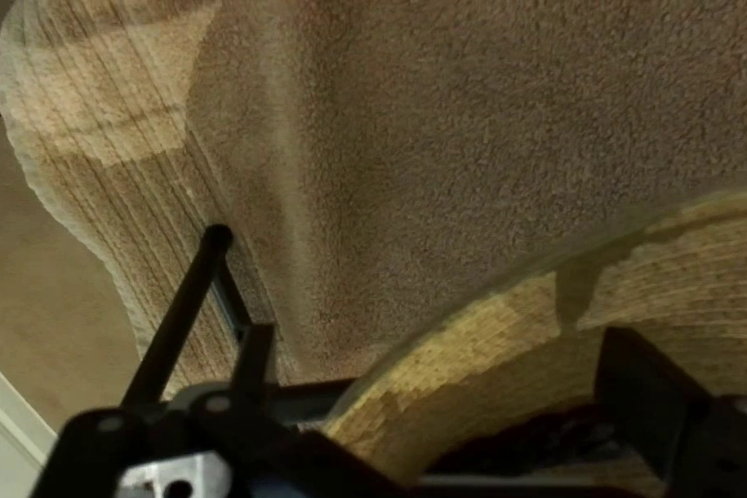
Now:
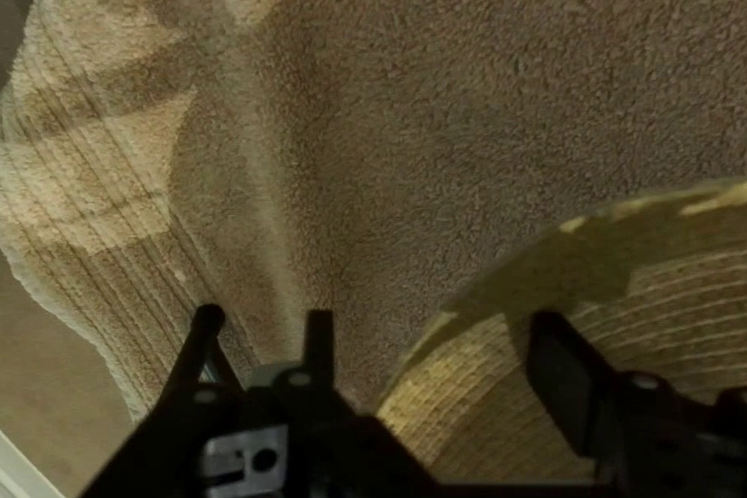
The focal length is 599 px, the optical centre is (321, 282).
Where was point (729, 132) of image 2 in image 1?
[734, 80]
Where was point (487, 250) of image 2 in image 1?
[492, 184]
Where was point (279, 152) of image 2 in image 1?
[298, 72]
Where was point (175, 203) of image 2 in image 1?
[191, 119]
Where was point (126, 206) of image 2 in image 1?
[144, 119]
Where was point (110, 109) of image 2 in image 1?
[134, 17]
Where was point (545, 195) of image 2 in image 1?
[552, 133]
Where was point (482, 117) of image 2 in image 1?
[498, 49]
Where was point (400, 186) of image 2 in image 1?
[413, 115]
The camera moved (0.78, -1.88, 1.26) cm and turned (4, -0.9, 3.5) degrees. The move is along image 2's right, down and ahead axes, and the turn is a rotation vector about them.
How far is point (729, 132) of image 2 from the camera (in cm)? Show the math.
In image 1: (734, 80)
Lens distortion: small
Corrected for the turn = (734, 80) rotated by (-4, 0.9, -3.5) degrees = (727, 99)
Shift in y = 99 − 132 = -33 px
Pixels from centre = 99 − 282 = -183 px
Depth = (focal length × move down − pixels from centre × move ahead) / shift = (599 × (-1.88) − (-183) × 1.26) / (-33) = (-1126.12 − (-230.58)) / (-33) = -895.54 / (-33) = 27.1 cm
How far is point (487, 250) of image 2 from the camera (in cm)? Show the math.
In image 1: (492, 184)
Lens distortion: small
Corrected for the turn = (492, 184) rotated by (-4, 0.9, -3.5) degrees = (496, 216)
Shift in y = 216 − 250 = -34 px
Pixels from centre = 216 − 282 = -66 px
Depth = (focal length × move down − pixels from centre × move ahead) / shift = (599 × (-1.88) − (-66) × 1.26) / (-34) = (-1126.12 − (-83.16)) / (-34) = -1042.96 / (-34) = 30.7 cm
